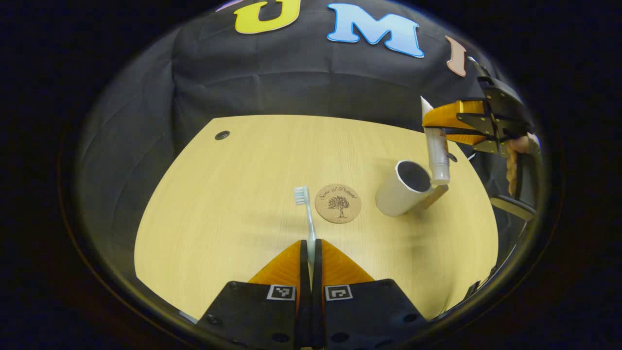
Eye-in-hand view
Which of the surface at [194, 132] or the surface at [351, 250] is the shorter distance from the camera?

the surface at [351, 250]

Between the surface at [183, 139] and the surface at [196, 210], what's the distance?

about 954 millimeters

I'd like the distance from the camera to the surface at [183, 139].

about 830 millimeters

depth of the surface at [215, 91]

about 590 millimeters

Give me the range from the camera to the surface at [196, 210].

about 282 millimeters

How far into the scene is the surface at [262, 226], counting from the camera?

about 277 millimeters

how far is it the surface at [215, 91] to the surface at [262, 226]

about 821 millimeters

Depth to the surface at [192, 104], please.

about 643 millimeters

